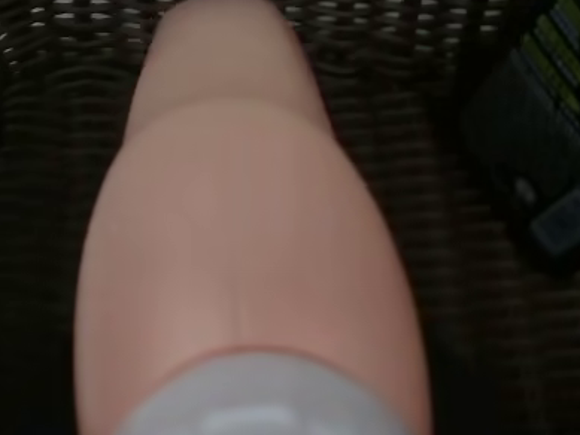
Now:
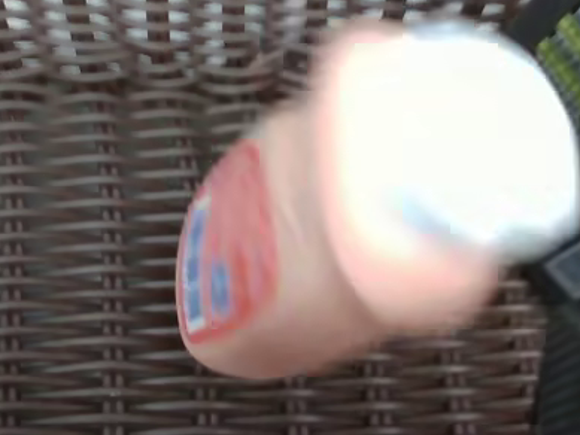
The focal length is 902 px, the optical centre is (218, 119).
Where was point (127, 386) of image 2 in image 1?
hidden
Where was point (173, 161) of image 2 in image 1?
hidden
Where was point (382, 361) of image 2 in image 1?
hidden
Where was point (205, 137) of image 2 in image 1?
hidden
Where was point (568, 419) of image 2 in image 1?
on the gripper
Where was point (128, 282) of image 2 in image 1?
hidden
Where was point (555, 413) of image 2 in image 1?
on the gripper
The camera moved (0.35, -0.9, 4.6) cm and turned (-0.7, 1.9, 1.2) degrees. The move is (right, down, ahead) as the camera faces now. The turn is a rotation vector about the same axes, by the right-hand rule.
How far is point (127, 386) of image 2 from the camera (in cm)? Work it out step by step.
Match in image 1: hidden, so can't triangulate
Depth ~ 23.0 cm
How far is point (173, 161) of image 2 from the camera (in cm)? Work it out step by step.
Match in image 1: hidden, so can't triangulate
Depth ~ 25.9 cm
